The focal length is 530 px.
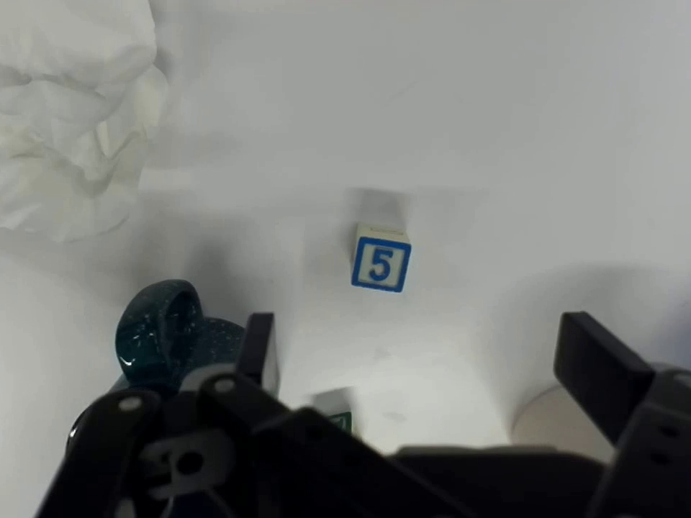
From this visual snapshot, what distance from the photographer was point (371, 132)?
0.302 meters

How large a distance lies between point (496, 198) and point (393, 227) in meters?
0.062

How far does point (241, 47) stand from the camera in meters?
0.287

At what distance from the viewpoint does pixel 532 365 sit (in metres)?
0.351

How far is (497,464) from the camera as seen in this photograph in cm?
9.4

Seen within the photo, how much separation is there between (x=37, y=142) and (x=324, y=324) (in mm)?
205

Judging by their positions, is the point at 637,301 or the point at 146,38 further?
the point at 637,301

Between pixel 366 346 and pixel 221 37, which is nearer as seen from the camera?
pixel 221 37

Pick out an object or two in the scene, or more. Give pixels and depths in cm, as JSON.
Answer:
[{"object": "block", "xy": [381, 263], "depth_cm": 30.3}, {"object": "cream mug", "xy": [554, 424], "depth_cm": 32.0}]

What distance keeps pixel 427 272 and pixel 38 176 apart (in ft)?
0.799

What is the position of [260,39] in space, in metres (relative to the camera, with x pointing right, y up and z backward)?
(-0.047, 0.120, -0.286)

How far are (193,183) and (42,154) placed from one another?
0.297ft

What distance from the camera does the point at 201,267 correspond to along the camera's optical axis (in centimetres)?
33.0

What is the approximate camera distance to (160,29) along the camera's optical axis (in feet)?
0.933

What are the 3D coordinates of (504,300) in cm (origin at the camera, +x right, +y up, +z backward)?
(9.9, -2.6, -33.6)

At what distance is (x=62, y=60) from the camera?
289mm

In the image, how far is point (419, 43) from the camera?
28.7 cm

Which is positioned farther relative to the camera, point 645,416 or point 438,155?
point 438,155
